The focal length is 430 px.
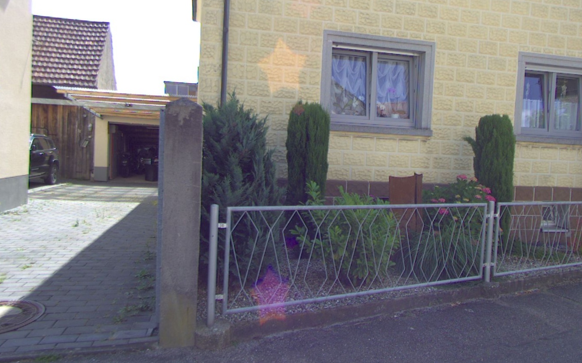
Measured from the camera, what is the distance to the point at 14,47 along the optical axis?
9.42m

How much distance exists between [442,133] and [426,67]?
110 cm

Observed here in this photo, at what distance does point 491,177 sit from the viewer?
6.44m

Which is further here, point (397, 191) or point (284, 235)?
point (284, 235)

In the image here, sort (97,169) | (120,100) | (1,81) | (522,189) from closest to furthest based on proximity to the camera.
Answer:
(522,189) → (1,81) → (120,100) → (97,169)

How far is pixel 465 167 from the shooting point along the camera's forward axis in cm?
732

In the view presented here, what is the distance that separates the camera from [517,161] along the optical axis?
24.7 ft

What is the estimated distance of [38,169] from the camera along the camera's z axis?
50.3 ft

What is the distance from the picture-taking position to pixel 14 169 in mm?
9784

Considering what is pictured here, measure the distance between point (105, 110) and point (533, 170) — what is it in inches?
683

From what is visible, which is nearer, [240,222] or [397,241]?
[240,222]

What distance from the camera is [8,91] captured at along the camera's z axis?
9.20 metres

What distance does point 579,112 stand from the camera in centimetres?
805

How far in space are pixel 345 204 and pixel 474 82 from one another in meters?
4.22

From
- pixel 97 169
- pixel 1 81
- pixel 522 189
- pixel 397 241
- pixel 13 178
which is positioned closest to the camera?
pixel 397 241

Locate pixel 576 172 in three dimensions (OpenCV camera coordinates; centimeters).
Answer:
(523, -16, 785)

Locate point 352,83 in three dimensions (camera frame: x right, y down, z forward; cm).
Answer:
(104, -160, 730)

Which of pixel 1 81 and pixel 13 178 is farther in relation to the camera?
pixel 13 178

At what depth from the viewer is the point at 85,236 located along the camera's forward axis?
6480mm

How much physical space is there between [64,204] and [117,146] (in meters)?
13.6

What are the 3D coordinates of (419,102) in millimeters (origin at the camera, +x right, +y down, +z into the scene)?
(2125, -1248, 7057)

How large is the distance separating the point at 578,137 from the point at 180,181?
7.64 meters

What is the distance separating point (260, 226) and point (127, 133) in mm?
24256
